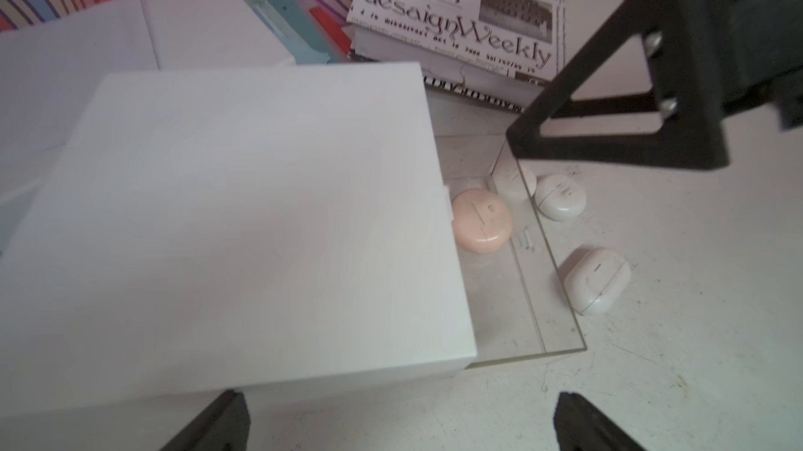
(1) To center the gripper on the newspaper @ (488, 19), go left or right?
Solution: Right
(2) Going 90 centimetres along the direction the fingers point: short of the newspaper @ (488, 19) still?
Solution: No
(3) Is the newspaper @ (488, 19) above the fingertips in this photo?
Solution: Yes
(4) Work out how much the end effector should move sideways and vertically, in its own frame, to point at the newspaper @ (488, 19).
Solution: 8.7 centimetres right; 14.3 centimetres up
